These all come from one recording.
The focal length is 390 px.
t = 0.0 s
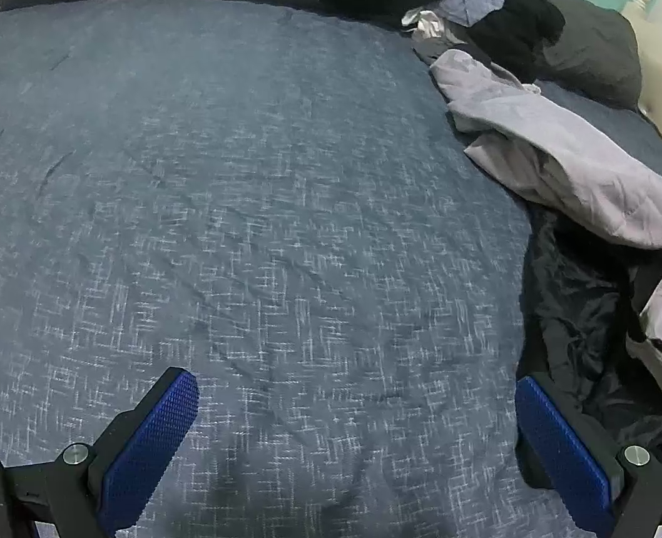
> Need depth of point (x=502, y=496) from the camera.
~9.1 in.
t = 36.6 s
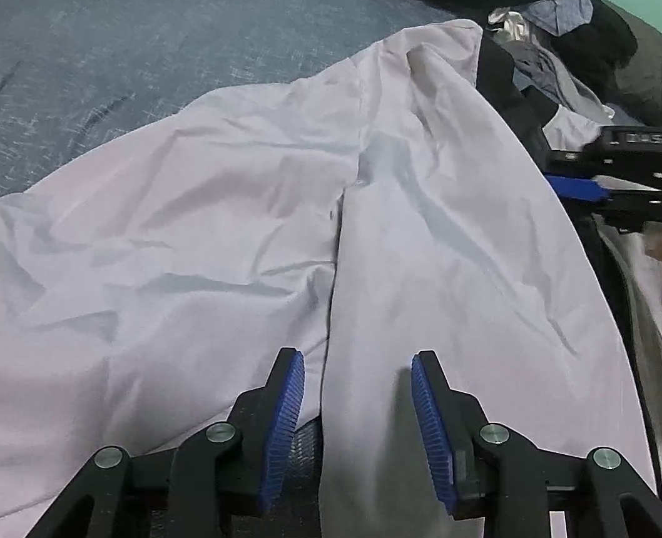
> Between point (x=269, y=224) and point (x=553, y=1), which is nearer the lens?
Point (x=269, y=224).
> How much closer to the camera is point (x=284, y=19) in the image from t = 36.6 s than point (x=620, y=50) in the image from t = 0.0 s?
15.2 in.
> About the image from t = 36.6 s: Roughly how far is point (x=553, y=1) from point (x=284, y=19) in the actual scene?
~22.8 in.
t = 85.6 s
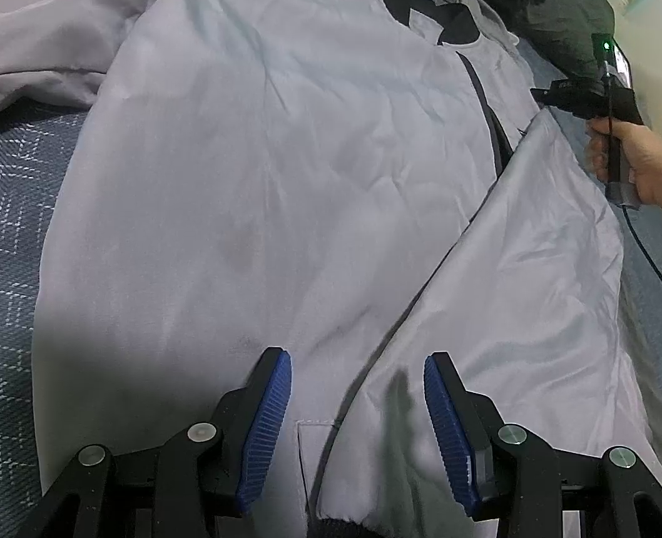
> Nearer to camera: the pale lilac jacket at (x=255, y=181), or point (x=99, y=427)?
Point (x=99, y=427).
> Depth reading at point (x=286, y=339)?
~4.8 in.
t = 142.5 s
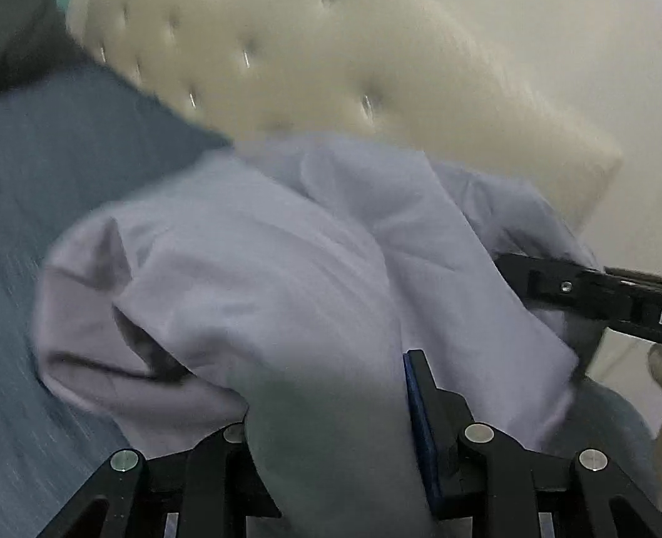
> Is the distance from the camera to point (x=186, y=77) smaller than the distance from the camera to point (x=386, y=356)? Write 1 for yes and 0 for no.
0
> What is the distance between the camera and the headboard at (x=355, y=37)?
~15.8 in.
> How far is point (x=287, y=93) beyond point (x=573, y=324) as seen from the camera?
~14.1 in.
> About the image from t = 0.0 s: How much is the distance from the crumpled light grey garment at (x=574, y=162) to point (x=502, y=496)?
~13.5 in.
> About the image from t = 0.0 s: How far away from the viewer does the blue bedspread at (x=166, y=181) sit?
~13.2 in.
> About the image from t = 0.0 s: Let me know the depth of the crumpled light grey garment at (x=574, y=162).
~13.7 in.
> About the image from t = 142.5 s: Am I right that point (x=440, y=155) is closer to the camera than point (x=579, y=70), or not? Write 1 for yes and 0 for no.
0
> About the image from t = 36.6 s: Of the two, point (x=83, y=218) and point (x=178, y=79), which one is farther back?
Point (x=178, y=79).
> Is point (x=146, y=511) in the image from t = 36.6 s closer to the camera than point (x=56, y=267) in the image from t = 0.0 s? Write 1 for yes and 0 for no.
1
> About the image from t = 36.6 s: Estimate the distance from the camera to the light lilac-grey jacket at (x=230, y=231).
~6.6 in.
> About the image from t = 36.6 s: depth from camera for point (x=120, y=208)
~6.0 in.
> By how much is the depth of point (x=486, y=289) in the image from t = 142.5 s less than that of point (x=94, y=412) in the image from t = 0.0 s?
3.4 in.
